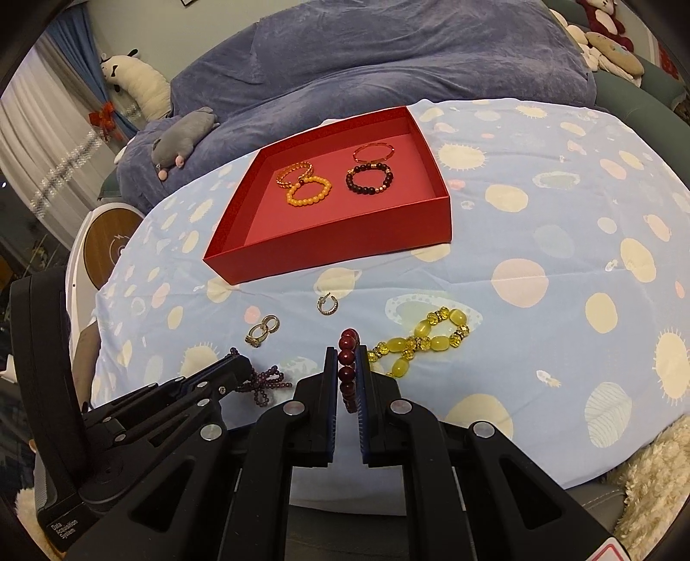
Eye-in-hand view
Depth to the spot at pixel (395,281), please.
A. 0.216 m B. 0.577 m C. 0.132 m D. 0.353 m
A
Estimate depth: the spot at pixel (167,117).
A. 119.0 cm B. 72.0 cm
A
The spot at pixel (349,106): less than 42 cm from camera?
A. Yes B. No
B
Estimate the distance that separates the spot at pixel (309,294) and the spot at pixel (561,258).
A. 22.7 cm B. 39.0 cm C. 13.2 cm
A
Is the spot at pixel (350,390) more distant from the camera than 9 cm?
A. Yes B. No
A
